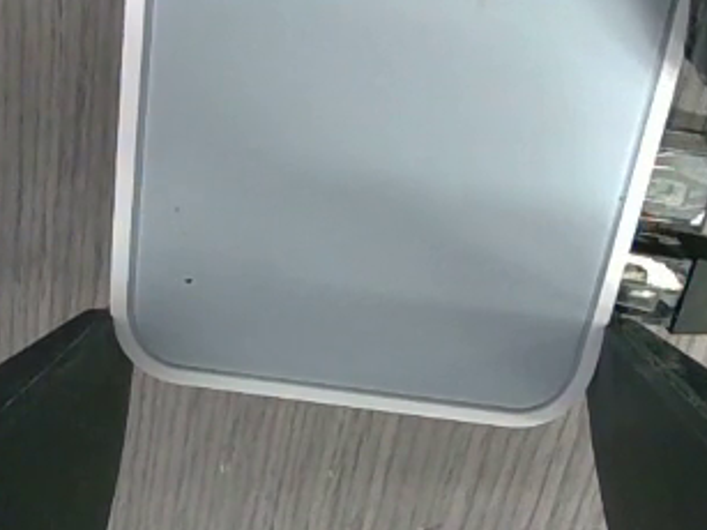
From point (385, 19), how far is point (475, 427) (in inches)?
3.24

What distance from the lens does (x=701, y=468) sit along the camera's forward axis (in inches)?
3.75

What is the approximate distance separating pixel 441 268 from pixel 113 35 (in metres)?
0.06

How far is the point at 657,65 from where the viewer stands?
0.399ft

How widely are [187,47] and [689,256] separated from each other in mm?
77

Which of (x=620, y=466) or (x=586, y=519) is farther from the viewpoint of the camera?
(x=586, y=519)

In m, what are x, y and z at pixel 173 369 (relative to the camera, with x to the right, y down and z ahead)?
(-0.026, 0.015, 0.143)

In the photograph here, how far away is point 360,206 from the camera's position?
131 millimetres

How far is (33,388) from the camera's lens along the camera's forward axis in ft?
0.36

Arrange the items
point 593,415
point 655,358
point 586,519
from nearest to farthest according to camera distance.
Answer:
point 655,358 → point 593,415 → point 586,519

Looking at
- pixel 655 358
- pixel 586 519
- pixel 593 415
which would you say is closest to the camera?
pixel 655 358

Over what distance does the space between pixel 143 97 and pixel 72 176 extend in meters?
0.04

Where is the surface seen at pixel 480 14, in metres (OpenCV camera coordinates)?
(0.015, -0.030, 0.119)

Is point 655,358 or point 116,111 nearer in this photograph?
point 655,358

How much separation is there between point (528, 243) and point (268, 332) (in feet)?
0.12

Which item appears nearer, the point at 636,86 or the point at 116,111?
the point at 636,86

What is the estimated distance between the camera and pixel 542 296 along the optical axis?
0.448 feet

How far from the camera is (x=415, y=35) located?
4.74 inches

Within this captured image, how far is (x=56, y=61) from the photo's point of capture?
0.15 meters

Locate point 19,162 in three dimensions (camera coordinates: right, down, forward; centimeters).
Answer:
(-5.2, -1.6, 15.4)

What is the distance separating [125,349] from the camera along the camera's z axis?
0.14 metres

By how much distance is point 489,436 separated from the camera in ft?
0.58

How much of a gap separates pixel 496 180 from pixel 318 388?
0.132 ft
